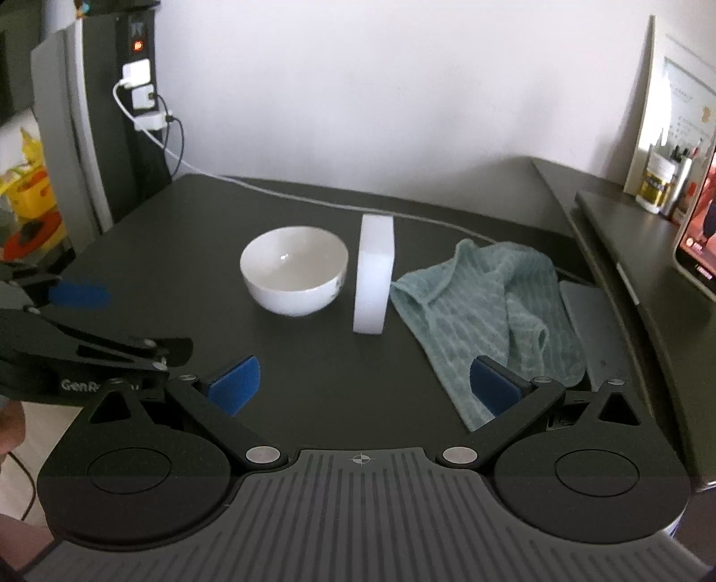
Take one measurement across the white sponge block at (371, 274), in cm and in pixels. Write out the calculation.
Actual size ≈ 3.3 cm
Opposite edges: (356, 273), (392, 276)
Apparent size = sqrt((392 - 356)^2 + (276 - 273)^2) = 36 px
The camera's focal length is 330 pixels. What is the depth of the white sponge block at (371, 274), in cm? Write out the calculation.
Distance from the camera = focal length * actual size / apparent size = 330 * 3.3 / 36 = 30.2 cm
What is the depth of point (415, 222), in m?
0.550
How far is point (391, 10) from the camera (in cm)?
41.7
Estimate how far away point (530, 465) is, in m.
0.050
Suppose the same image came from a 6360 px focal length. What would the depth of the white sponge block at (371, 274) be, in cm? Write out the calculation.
Distance from the camera = focal length * actual size / apparent size = 6360 * 3.3 / 36 = 583.0 cm
